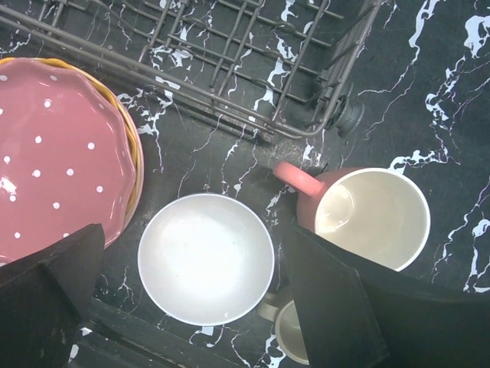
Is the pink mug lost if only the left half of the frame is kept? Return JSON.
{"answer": "yes"}

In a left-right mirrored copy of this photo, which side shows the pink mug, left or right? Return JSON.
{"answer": "left"}

